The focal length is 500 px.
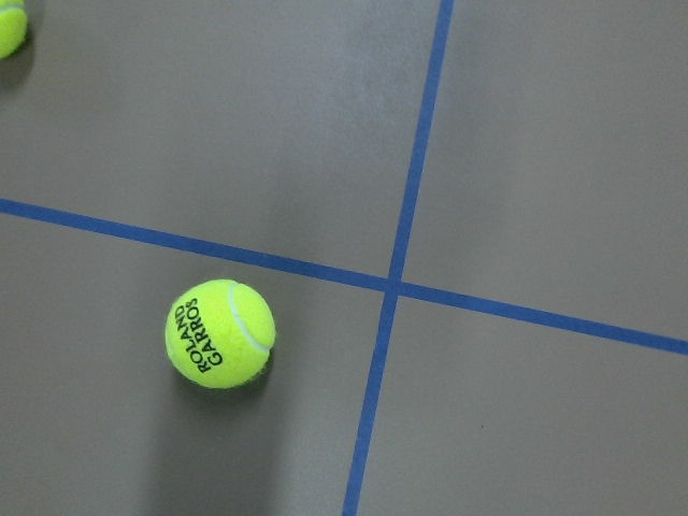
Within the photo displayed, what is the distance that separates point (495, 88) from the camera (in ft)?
1.239

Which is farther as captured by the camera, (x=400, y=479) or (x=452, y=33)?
(x=452, y=33)

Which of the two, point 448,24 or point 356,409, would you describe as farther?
point 448,24

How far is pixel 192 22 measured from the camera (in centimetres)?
37.5

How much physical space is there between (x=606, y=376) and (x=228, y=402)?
27.6 cm

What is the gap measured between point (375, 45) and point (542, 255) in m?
0.202

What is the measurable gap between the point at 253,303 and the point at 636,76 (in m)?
0.337

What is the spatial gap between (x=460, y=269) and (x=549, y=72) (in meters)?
0.167

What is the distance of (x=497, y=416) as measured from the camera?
35.8cm

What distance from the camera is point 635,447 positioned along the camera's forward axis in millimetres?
359

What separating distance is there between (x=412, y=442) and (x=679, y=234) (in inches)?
10.01

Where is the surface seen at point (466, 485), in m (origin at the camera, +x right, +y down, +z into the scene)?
(0.087, 0.164, 0.353)

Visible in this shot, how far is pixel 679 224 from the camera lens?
1.227 ft

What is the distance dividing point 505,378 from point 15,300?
0.358 m

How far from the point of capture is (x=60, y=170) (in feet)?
1.193

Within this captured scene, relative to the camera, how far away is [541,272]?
0.368 metres

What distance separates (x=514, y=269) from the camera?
0.367 metres

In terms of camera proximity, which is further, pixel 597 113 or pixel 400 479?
pixel 597 113

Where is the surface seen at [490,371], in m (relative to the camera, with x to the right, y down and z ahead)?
(0.107, 0.084, 0.361)

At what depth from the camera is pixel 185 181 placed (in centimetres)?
36.6

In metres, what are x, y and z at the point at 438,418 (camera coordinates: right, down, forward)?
(0.067, 0.117, 0.357)
